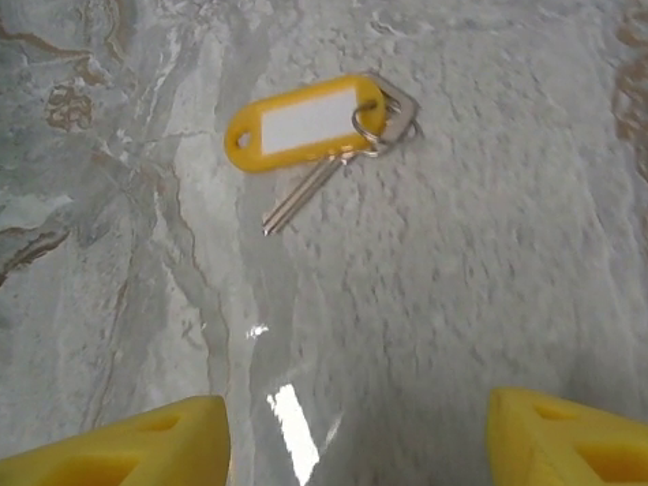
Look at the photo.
the yellow tag along-axis offset from the fingertips: 75 mm
wrist-cam fingertip alignment to the key at (300, 195): left 14 mm; up 14 mm
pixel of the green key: no green key in view
